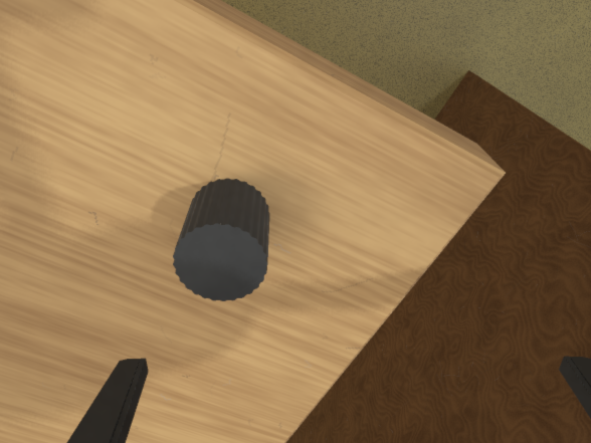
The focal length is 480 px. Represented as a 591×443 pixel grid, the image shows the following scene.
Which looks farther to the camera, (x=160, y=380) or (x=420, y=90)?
(x=420, y=90)

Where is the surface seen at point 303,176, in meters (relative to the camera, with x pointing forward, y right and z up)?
(0.150, 0.002, 0.014)

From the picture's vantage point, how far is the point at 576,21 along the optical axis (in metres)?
0.721

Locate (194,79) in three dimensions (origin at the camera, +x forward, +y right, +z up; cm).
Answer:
(13.5, -2.8, 4.0)

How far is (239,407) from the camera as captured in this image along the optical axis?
20.2 centimetres

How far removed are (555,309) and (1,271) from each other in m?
0.416

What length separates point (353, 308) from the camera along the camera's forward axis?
0.580 ft

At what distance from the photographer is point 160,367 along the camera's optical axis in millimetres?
189

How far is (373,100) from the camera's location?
0.461 ft

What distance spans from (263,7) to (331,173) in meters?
0.627

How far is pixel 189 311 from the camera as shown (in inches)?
6.92

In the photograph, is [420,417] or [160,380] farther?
[420,417]

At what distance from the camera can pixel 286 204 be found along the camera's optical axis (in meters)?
0.155

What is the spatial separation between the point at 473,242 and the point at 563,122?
1.256 feet

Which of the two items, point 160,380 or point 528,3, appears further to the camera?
point 528,3

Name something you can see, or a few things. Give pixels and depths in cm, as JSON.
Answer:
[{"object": "cap", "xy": [224, 241], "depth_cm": 12.8}]

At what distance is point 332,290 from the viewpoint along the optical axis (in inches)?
6.79

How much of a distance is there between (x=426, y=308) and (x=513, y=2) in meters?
0.468
